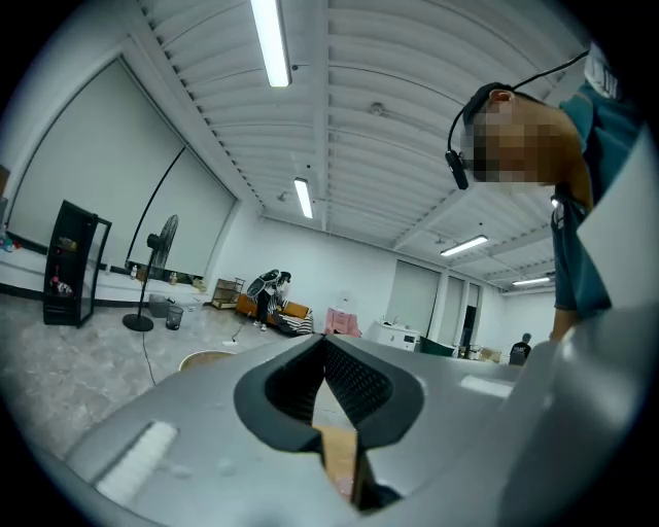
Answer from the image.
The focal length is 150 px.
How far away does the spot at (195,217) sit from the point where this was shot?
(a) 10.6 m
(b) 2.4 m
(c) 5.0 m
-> b
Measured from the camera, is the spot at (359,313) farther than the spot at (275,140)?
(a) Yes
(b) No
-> a
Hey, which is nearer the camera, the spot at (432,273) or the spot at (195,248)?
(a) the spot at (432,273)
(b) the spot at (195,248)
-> b
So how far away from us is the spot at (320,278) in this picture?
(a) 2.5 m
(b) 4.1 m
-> b
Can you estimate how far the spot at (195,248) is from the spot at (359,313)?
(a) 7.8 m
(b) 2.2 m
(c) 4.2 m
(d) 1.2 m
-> c
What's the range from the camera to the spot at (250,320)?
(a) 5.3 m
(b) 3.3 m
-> b
